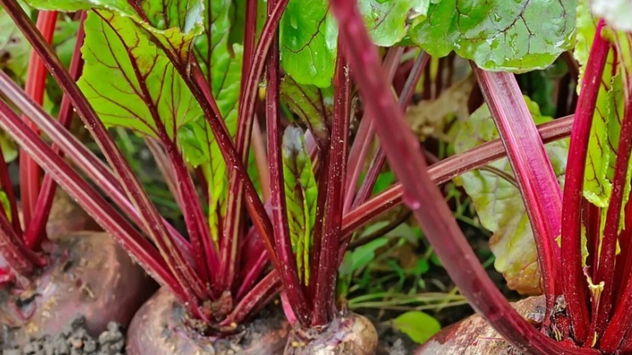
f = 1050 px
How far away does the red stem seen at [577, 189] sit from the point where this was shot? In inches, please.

13.9 inches

